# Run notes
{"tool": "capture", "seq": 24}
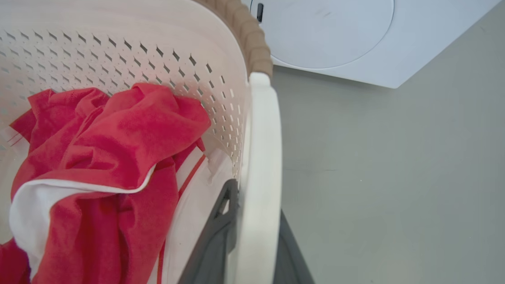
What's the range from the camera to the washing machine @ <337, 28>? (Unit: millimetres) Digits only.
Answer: 149
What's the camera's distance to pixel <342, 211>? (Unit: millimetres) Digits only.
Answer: 207
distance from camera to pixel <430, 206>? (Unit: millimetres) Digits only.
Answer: 210
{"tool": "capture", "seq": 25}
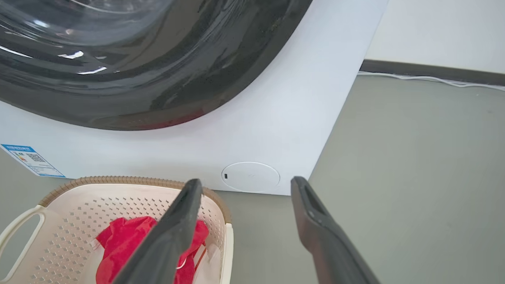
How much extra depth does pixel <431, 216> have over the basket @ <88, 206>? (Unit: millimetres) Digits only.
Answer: 91
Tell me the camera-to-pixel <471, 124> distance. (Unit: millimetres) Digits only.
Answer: 618
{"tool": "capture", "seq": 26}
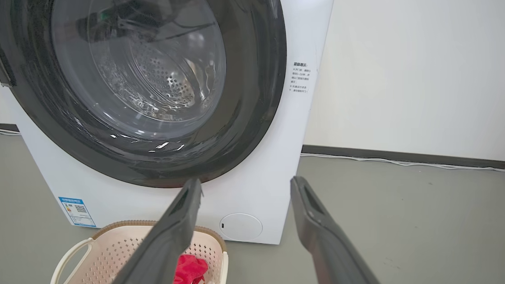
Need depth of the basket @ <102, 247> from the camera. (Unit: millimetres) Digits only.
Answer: 444
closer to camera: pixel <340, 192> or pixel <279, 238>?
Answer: pixel <279, 238>
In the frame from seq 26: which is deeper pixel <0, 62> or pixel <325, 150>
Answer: pixel <325, 150>
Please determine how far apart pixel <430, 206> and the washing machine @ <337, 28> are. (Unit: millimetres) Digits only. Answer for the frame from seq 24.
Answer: 187
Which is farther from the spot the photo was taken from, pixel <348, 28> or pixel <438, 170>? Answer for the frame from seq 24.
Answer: pixel <438, 170>
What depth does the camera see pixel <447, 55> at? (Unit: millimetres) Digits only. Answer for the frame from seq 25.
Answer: 691
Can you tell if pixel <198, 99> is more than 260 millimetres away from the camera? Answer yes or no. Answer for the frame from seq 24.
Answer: No.
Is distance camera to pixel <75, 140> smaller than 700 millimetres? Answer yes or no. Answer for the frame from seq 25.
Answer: Yes.
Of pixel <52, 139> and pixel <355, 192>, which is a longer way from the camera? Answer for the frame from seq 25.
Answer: pixel <355, 192>
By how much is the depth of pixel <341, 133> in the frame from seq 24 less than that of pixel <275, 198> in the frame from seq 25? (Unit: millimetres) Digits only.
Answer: 226
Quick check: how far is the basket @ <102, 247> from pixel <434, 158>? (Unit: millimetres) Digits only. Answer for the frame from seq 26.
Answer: 1184
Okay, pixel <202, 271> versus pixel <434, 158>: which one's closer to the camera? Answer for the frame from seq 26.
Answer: pixel <202, 271>
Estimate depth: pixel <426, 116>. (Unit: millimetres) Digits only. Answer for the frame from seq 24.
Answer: 236
